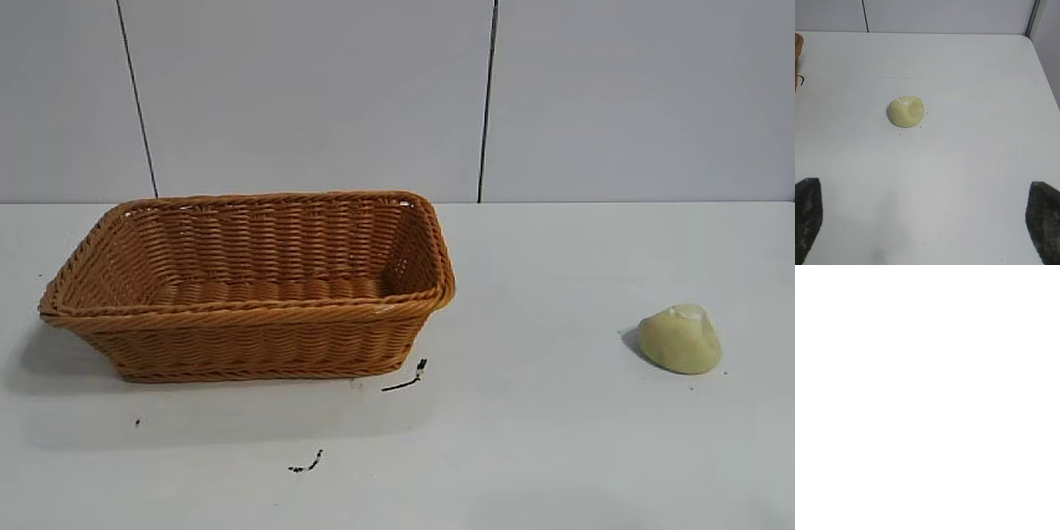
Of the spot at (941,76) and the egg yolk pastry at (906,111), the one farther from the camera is the spot at (941,76).
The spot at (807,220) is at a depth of 107 mm.
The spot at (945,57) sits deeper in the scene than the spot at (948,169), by 191 mm.
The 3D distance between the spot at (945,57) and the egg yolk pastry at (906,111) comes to 210 mm.
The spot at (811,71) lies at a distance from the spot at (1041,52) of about 511 mm.
